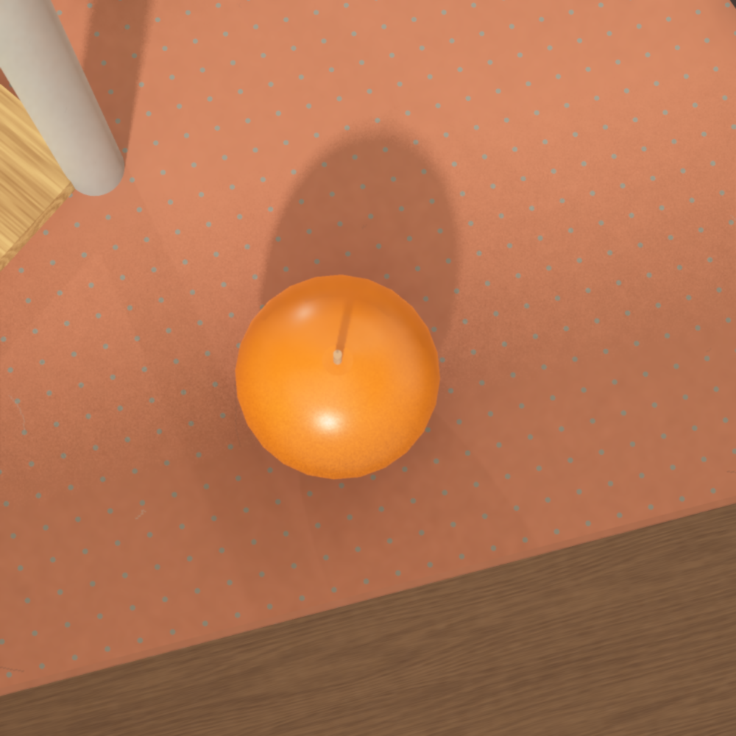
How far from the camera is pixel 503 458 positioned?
50.4 cm

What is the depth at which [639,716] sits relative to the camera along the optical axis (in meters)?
1.22

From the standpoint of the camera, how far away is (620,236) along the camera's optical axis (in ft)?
1.70

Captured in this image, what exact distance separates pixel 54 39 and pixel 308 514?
0.18 m

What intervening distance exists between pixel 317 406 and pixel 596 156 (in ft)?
0.47

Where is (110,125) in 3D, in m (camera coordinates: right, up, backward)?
(-0.088, 0.083, -0.521)

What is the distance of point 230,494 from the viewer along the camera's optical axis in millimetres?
501

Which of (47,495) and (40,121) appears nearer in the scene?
(40,121)

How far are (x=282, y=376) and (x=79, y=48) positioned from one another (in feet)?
0.50

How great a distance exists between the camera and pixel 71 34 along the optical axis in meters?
0.53

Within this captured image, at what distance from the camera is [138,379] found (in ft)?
1.66

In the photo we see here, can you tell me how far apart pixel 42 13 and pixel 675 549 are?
956mm

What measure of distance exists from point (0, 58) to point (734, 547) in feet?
3.16

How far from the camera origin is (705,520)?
4.099 ft

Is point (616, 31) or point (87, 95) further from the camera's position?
point (616, 31)

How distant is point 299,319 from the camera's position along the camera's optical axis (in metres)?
0.46

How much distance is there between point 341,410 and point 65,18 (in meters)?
0.18

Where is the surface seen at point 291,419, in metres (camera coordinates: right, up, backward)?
(-0.023, -0.015, -0.453)

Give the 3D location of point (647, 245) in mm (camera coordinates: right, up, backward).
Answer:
(95, 41, -518)

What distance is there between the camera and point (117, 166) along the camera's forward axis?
0.51 meters
